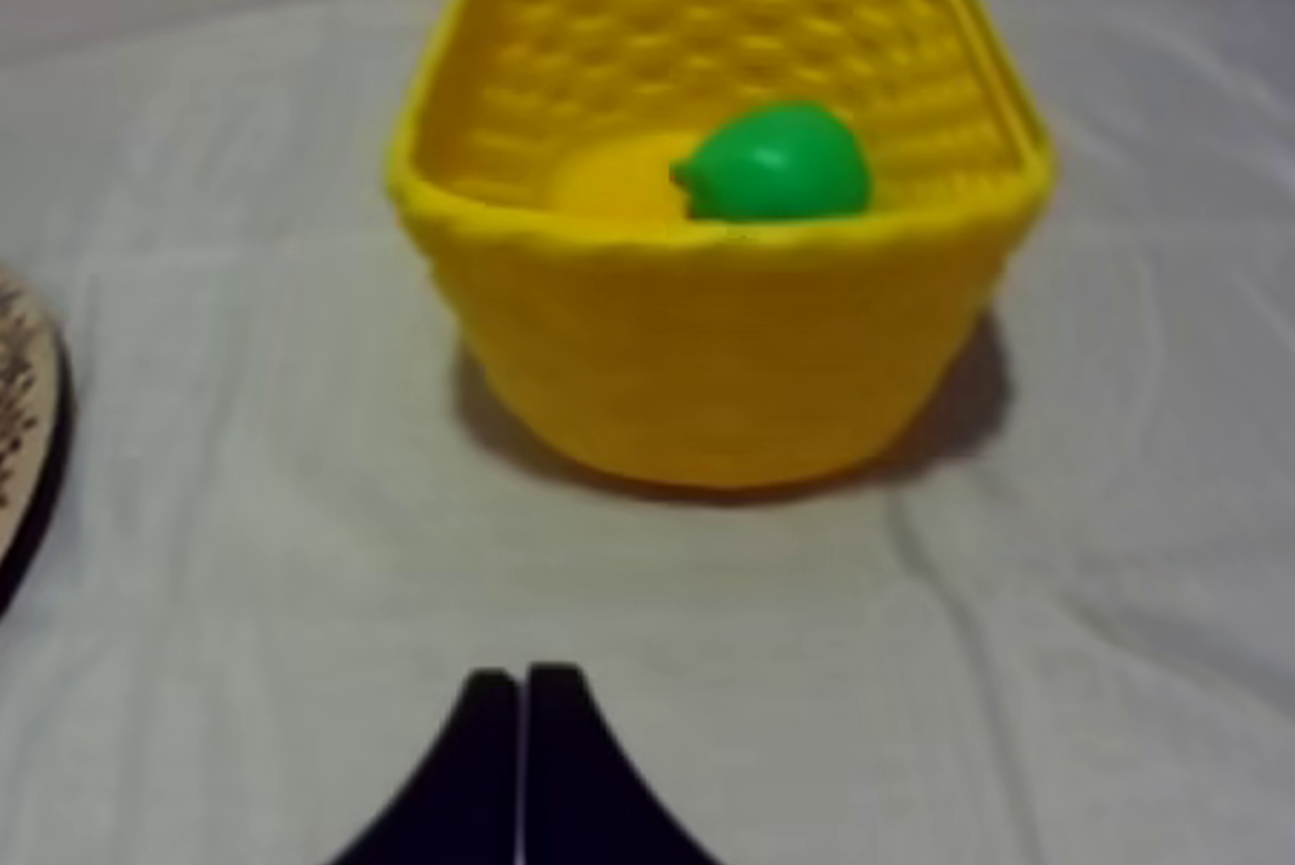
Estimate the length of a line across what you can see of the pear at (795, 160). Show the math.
Physical size ≈ 6.2 cm
Edge pixels: (684, 160), (862, 160)
Apparent size = 862 − 684 = 178 px
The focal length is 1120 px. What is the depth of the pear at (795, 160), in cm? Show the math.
Distance = focal length × physical size ÷ apparent size = 1120 × 6.2 ÷ 178 = 39.0 cm
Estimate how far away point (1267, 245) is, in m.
0.40
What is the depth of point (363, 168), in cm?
46.8
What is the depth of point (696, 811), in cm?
26.9
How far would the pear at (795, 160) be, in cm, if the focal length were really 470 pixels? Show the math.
Distance = focal length × physical size ÷ apparent size = 470 × 6.2 ÷ 178 = 16.4 cm
